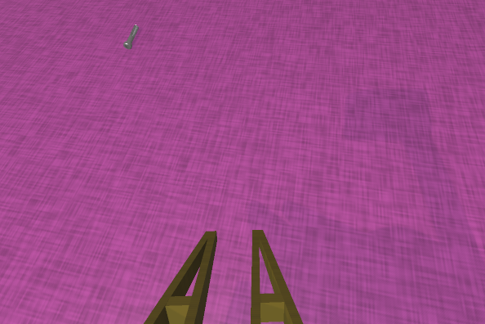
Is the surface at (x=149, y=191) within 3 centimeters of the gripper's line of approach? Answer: no
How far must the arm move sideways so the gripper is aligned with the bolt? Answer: It comes to 9.6 centimeters left.
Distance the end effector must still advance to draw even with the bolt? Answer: Around 14.3 centimeters to go.
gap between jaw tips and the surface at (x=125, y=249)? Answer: Estimated at 7.0 centimeters.
